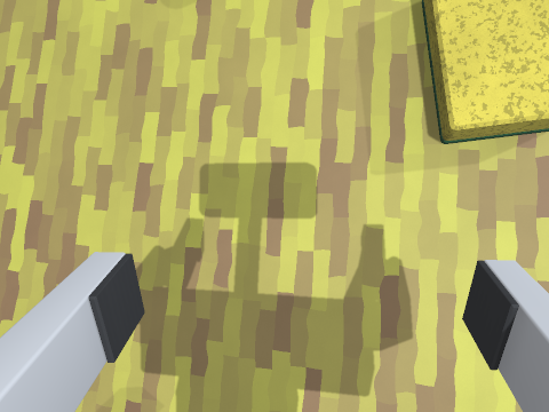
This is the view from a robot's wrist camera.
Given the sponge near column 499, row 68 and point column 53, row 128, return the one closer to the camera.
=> sponge near column 499, row 68
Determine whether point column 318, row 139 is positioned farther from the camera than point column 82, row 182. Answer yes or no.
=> no
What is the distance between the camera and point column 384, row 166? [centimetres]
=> 22.8
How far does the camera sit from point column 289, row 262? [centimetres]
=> 23.7
